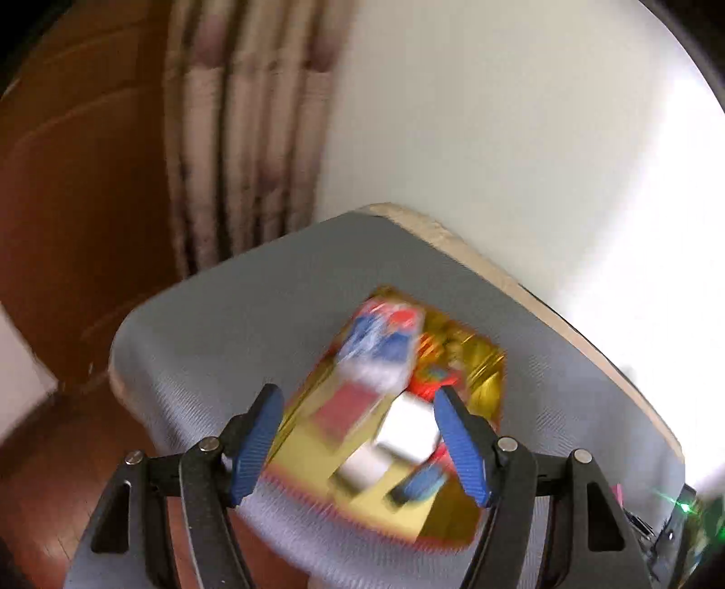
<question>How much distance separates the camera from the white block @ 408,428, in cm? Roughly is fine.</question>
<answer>23</answer>
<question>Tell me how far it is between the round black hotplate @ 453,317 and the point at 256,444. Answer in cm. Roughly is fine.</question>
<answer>No round black hotplate in this image.</answer>
